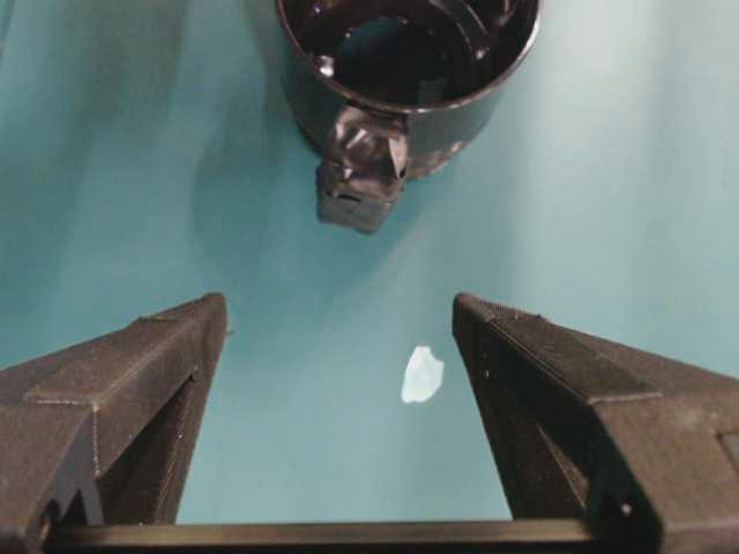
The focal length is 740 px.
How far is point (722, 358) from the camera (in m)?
0.24
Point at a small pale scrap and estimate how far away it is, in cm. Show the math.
Pixel: (422, 374)
Edge pixels: (418, 403), (429, 346)
Apparent size = √((429 - 418)² + (403 - 346)²) = 58 px
Physical size ≈ 1.9 cm
Depth = focal length · physical size / apparent size = 740 · 1.9 / 58 = 24.2 cm
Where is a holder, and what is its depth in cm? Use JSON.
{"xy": [473, 115], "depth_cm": 20.2}
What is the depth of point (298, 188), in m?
0.25
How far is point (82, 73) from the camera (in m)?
0.25
